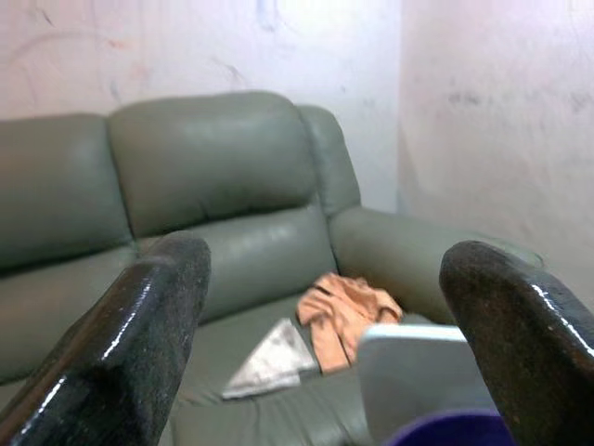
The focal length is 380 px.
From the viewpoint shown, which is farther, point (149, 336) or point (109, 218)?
point (109, 218)

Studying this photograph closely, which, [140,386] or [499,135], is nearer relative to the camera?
[140,386]

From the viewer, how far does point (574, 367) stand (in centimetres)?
5.8

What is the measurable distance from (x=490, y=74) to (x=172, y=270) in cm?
126.5

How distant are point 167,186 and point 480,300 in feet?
3.00

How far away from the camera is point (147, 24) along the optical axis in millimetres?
1058

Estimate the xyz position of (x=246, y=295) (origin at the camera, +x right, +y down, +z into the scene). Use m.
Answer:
(-0.139, 0.186, 0.958)

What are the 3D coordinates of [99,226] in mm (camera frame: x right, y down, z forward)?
(-474, 10, 878)

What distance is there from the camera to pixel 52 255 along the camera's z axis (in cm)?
85.8

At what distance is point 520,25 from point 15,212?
1328 mm

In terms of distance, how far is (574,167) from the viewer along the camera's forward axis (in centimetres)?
94.0

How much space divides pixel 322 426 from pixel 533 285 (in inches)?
25.43

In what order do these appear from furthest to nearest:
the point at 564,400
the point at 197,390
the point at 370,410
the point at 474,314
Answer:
the point at 197,390
the point at 370,410
the point at 474,314
the point at 564,400

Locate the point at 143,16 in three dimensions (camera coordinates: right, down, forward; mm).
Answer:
(-444, -579, 1048)

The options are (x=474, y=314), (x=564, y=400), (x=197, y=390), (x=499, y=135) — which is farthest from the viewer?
(x=499, y=135)

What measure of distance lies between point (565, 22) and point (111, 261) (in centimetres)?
124.0

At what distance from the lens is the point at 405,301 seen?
2.893ft

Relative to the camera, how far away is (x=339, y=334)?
2.726 feet

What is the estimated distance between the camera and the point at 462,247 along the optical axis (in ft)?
0.31

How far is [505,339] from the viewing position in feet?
0.24

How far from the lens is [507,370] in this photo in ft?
0.24

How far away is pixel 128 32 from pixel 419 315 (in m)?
1.08

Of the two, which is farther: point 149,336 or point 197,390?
point 197,390
